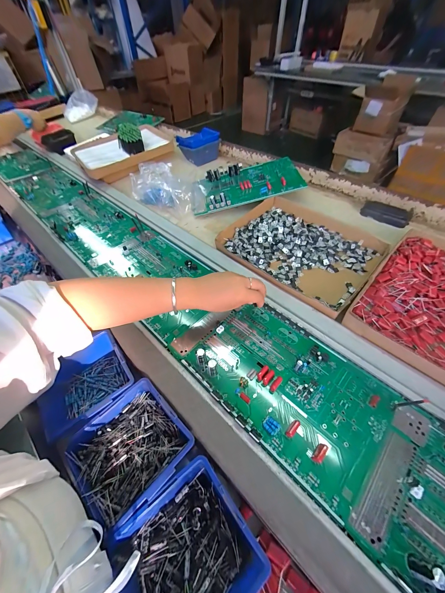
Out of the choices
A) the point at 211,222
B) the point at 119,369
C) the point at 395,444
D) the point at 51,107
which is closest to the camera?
the point at 395,444

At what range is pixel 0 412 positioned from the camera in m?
0.249

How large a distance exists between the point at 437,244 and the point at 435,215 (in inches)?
4.09

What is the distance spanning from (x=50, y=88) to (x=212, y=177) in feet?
6.396

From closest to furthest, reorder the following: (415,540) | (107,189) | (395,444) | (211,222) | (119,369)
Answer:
(415,540) → (395,444) → (119,369) → (211,222) → (107,189)

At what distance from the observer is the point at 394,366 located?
34.3 centimetres

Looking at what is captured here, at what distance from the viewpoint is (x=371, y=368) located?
1.145 feet

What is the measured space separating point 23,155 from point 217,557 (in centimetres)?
152.0

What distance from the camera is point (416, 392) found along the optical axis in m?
0.322

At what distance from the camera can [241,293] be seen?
34.8cm

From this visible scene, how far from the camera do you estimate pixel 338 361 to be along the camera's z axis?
35.8 centimetres

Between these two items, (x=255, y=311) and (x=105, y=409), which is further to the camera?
(x=255, y=311)

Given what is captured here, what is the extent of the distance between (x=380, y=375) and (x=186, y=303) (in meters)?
0.312

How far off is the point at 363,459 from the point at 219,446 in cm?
17.8

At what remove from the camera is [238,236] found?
556mm

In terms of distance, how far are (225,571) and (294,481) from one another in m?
0.111

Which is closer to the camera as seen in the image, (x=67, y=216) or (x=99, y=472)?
(x=99, y=472)

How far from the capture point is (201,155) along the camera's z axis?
0.840m

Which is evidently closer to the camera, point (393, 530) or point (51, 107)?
point (393, 530)

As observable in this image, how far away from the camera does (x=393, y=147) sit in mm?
1996

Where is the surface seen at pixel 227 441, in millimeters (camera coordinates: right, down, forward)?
(7, 182, 286)

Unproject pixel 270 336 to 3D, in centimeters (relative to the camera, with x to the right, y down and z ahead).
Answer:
(8.3, 6.9, 39.1)

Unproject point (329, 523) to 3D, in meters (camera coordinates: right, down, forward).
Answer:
(0.112, 0.238, 0.238)
